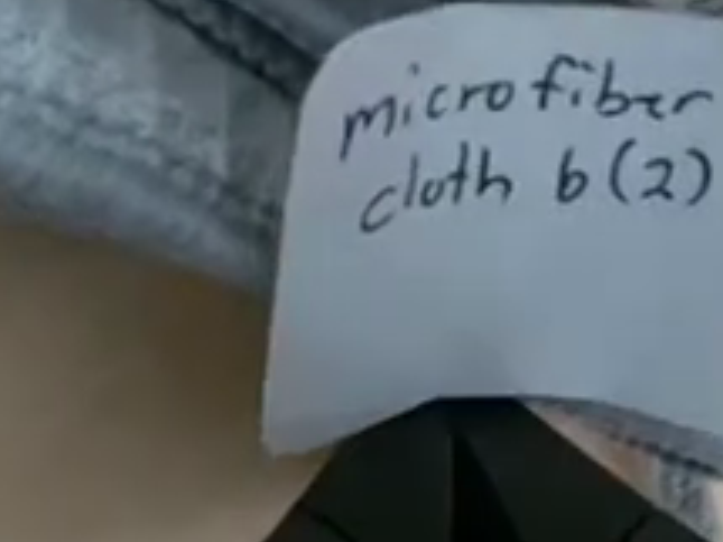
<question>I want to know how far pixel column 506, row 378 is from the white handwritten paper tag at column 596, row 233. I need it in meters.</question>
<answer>About 0.015 meters</answer>
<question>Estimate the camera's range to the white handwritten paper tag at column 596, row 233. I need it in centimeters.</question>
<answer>About 9.4 centimeters</answer>
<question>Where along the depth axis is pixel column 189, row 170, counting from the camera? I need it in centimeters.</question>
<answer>About 8.7 centimeters</answer>
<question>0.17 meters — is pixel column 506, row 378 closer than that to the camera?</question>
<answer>Yes</answer>
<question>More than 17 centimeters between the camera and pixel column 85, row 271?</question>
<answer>No</answer>
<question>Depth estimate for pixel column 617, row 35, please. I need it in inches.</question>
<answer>About 3.5 inches</answer>
